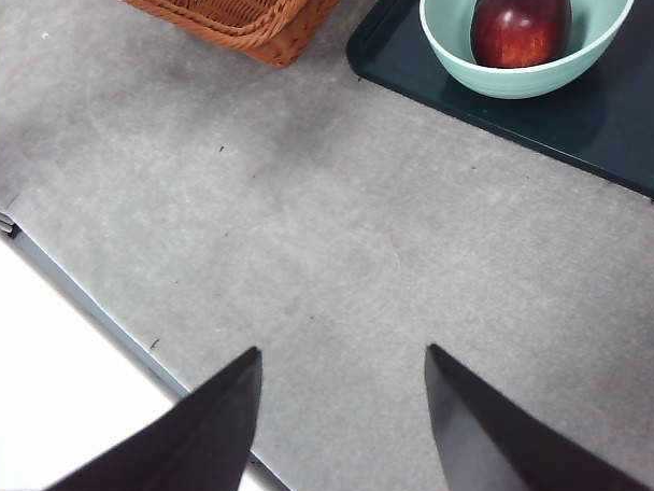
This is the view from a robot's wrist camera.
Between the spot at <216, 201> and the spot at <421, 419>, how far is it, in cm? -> 21.5 cm
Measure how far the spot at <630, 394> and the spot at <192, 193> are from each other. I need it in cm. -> 31.8 cm
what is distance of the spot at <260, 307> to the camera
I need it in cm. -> 32.8 cm
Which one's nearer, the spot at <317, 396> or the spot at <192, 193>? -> the spot at <317, 396>
